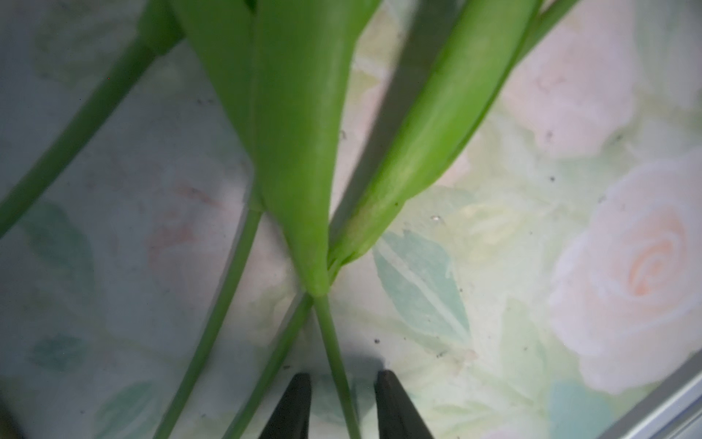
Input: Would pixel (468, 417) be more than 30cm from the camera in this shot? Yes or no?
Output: No
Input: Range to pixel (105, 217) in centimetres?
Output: Close to 7.7cm.
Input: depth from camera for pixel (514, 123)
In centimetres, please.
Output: Roughly 7.8cm from the viewpoint.
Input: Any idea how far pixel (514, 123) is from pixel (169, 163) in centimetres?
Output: Roughly 10.8cm.
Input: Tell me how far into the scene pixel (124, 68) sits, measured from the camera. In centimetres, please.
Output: That's 6.9cm.
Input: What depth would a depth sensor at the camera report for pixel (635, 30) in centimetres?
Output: 7.4cm, roughly.
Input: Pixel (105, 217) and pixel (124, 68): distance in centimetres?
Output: About 4.1cm, straight-line.
